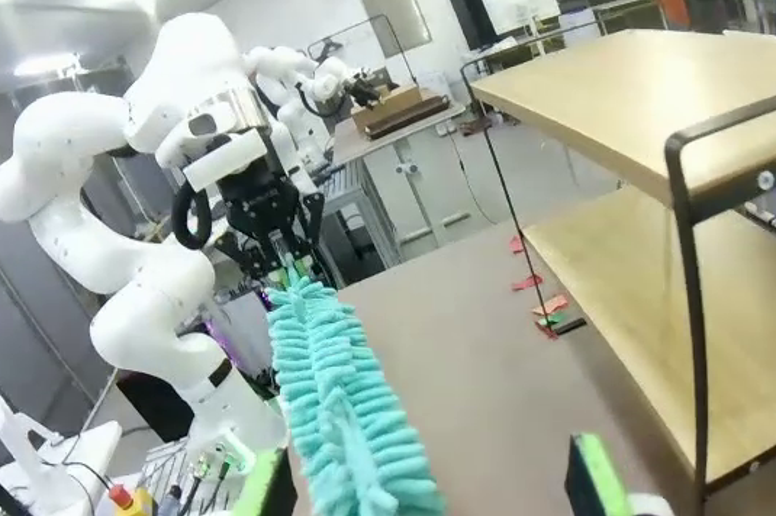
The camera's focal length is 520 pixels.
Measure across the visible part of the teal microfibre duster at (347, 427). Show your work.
True span: about 6.8 cm
Edge pixels: (297, 447), (401, 407)
Apparent span = sqrt((401 - 297)^2 + (447 - 407)^2) = 111 px
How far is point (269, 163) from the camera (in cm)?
50.8
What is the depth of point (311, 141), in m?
2.844
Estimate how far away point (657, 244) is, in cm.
46.9
